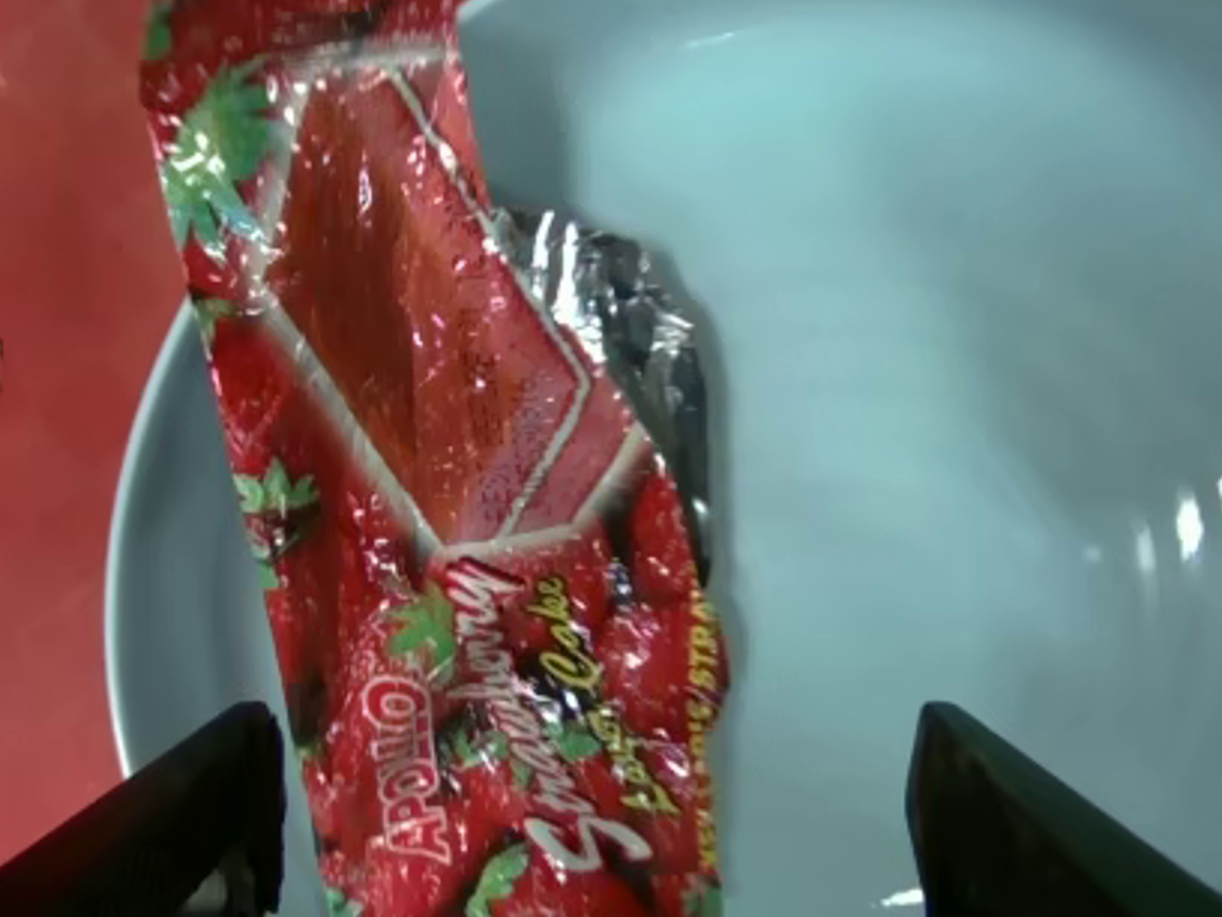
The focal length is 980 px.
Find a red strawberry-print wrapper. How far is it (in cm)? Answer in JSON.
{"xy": [453, 337], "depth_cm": 11.0}
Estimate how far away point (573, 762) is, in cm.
13.1
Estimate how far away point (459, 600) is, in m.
0.121
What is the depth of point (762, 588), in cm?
13.8
